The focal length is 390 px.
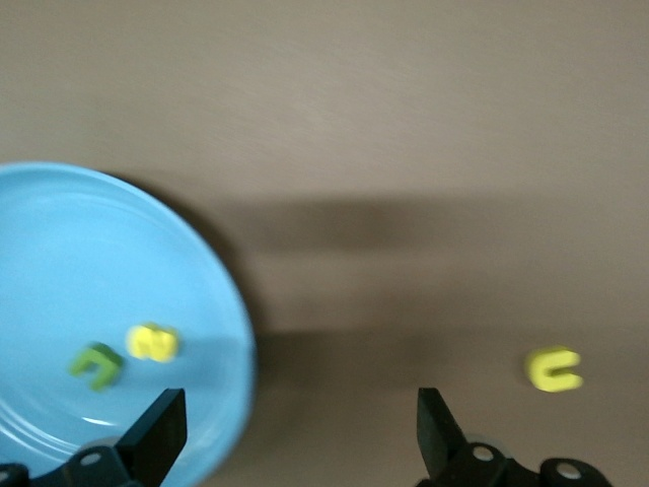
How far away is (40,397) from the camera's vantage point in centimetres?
23.1

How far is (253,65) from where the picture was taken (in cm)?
19.7

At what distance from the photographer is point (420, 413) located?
0.144 meters

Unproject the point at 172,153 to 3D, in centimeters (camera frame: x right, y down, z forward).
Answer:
(-8.2, -5.0, 20.7)

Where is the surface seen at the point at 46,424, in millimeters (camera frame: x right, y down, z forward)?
(-169, 106, 234)

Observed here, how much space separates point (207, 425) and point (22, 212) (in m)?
0.153

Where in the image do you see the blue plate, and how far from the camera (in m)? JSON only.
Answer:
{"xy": [62, 233], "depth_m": 0.211}

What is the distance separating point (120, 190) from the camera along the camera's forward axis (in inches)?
7.36

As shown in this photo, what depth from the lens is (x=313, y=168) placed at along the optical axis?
0.678 ft

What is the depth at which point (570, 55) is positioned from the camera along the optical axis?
7.54 inches

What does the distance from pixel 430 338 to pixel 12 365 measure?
244 mm

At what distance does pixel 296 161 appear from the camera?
20.6 centimetres

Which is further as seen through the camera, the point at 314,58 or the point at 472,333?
the point at 472,333

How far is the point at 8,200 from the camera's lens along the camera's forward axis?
0.662ft

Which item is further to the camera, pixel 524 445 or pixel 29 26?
pixel 524 445

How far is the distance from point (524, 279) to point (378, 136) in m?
0.112

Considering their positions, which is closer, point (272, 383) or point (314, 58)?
point (314, 58)

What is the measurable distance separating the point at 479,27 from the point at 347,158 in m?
0.089
